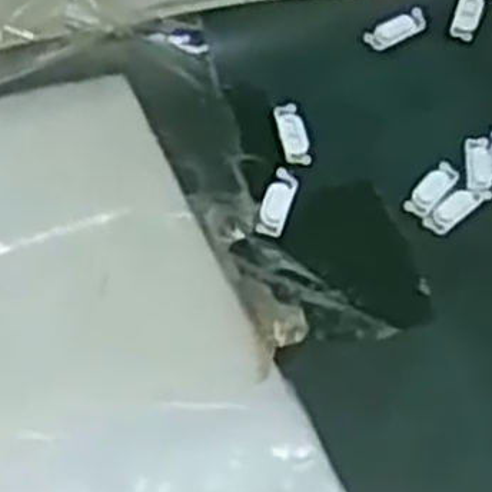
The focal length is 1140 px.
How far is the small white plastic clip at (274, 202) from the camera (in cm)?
37.0
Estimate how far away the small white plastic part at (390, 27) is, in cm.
40.6
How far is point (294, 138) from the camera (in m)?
0.378
